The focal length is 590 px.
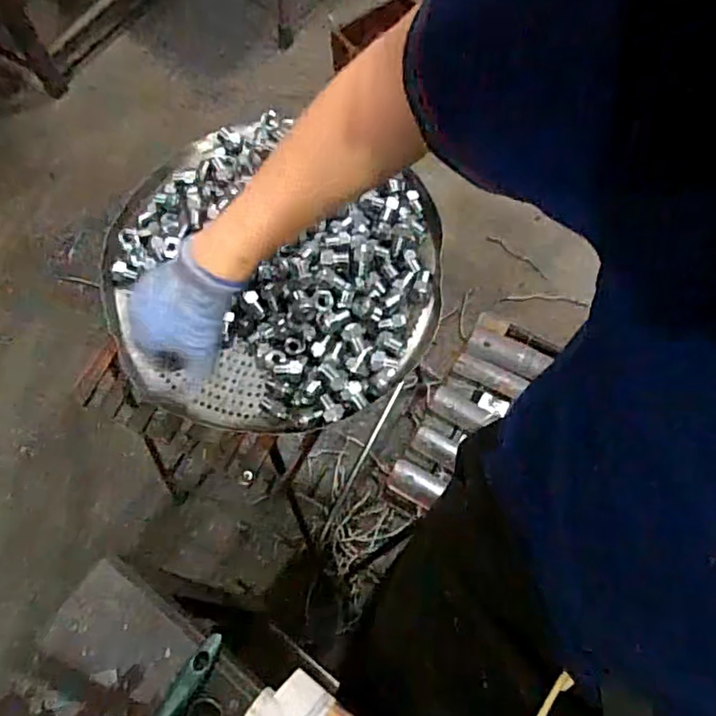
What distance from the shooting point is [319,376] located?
58.6 centimetres

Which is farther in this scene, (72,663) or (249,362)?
(249,362)

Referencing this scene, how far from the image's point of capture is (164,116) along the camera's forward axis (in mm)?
1803

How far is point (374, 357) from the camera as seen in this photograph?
616 millimetres

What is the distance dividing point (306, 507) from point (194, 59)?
140.3cm

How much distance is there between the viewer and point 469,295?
1.378m

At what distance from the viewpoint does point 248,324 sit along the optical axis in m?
0.650

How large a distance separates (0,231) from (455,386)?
148.0cm

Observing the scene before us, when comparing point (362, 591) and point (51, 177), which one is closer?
point (362, 591)

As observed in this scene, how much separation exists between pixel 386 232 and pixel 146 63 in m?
1.507

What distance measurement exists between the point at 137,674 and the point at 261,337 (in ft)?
1.109

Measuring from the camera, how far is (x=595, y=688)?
0.415 metres

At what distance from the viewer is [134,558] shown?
116.1 centimetres

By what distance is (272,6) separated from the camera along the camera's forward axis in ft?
6.145

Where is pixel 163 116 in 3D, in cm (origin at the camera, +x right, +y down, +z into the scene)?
(-59.0, -72.8, 180.1)

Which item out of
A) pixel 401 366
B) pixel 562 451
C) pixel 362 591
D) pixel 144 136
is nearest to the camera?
pixel 562 451

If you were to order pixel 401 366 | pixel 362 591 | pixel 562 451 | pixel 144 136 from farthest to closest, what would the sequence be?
1. pixel 144 136
2. pixel 362 591
3. pixel 401 366
4. pixel 562 451

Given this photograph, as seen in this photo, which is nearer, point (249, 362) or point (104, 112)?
point (249, 362)

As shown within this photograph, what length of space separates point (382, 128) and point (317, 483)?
98.5 centimetres

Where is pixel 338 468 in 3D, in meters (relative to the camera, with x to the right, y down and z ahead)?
(-0.043, 0.239, 1.264)

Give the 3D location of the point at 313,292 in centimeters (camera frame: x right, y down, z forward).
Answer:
(-4.5, -6.5, 60.0)

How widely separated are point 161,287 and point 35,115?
1.588 m

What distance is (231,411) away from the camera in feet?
2.031
